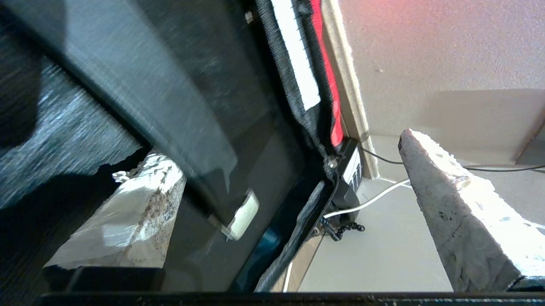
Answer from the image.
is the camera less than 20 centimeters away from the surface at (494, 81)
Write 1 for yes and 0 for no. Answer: 0
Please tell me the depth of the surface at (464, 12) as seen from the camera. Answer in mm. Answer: Approximately 281 millimeters.
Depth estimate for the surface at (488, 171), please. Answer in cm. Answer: Around 49.1 centimeters.
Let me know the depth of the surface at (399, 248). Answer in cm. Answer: Approximately 63.9 centimeters.
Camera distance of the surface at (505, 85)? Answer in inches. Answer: The depth is 12.9 inches.
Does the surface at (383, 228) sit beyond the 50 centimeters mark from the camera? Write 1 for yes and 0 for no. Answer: 1
